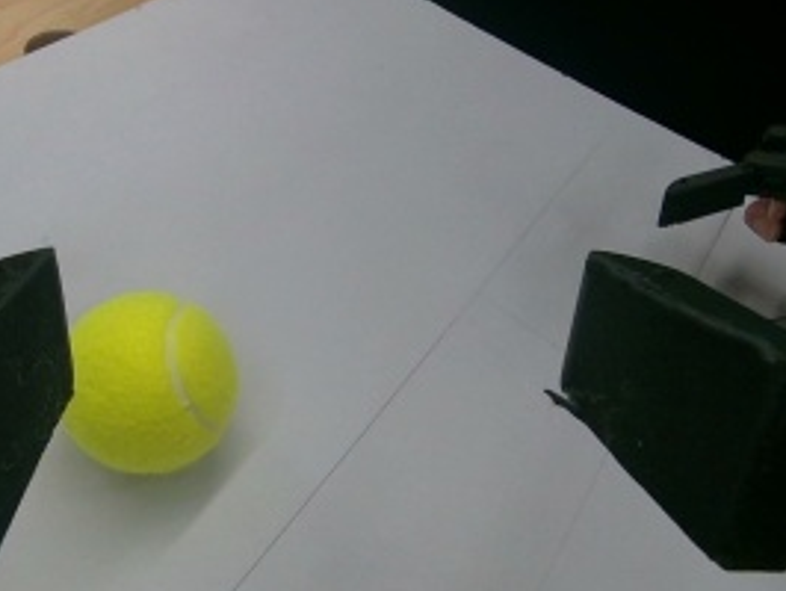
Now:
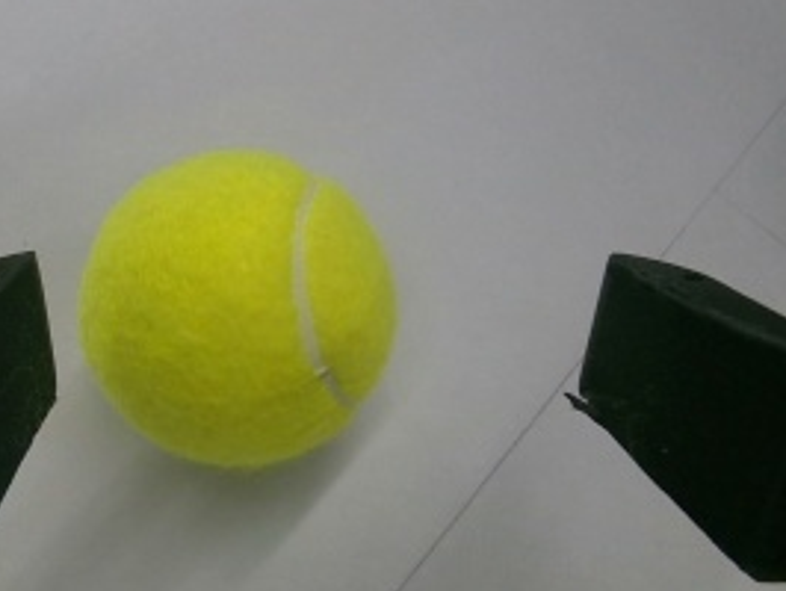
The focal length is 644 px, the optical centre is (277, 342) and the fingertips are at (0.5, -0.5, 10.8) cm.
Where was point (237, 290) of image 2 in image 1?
[137, 362]
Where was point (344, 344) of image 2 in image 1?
[199, 388]
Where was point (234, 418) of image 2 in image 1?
[141, 433]
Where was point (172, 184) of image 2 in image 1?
[104, 311]
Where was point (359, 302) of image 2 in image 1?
[207, 367]
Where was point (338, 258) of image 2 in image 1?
[193, 344]
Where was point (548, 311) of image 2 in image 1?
[357, 380]
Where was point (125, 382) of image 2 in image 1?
[80, 419]
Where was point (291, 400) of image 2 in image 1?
[171, 421]
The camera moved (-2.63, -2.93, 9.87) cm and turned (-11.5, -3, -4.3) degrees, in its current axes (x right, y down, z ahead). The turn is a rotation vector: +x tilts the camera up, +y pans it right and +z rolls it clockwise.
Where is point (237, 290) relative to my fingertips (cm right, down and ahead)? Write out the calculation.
In image 1: (137, 362)
Lens distortion: small
With the camera's turn undone = (137, 362) rotated by (11.5, 3, 4.3) degrees = (174, 223)
Parallax in y = 223 − 290 = -67 px
Pixels from centre = 223 − 342 = -119 px
Depth = (focal length × move down − pixels from centre × move ahead) ÷ parallax = (644 × (-2.93) − (-119) × 9.87) ÷ (-67) = (-1886.92 − (-1174.53)) ÷ (-67) = -712.39 ÷ (-67) = 10.6 cm
Right of the camera = (x − centre x) × depth ÷ focal length = (237 − 277) × 10.6 ÷ 644 = -0.7 cm
Down from the camera = (y − centre y) × depth ÷ focal length = (290 − 342) × 10.6 ÷ 644 = -0.9 cm
Offset = (right, down, depth) − fingertips = (-0.7, -0.9, 10.6) − (0.5, -0.5, 10.8) = (-1.2, -0.4, -0.2) cm
If I closed now, would that point be between the fingertips? yes
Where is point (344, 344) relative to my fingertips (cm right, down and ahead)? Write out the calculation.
In image 1: (199, 388)
Lens distortion: small
With the camera's turn undone = (199, 388) rotated by (11.5, 3, 4.3) degrees = (234, 254)
Parallax in x = 234 − 344 = -110 px
Pixels from centre = 234 − 277 = -43 px
Depth = (focal length × move right − pixels from centre × move ahead) ÷ parallax = (644 × (-2.63) − (-43) × 9.87) ÷ (-110) = (-1693.72 − (-424.41)) ÷ (-110) = -1269.31 ÷ (-110) = 11.5 cm
Right of the camera = (x − centre x) × depth ÷ focal length = (344 − 277) × 11.5 ÷ 644 = 1.2 cm
Down from the camera = (y − centre y) × depth ÷ focal length = (344 − 342) × 11.5 ÷ 644 = 0.0 cm
Offset = (right, down, depth) − fingertips = (1.2, 0.0, 11.5) − (0.5, -0.5, 10.8) = (0.7, 0.5, 0.7) cm
If I closed now, would that point be between the fingertips? maybe
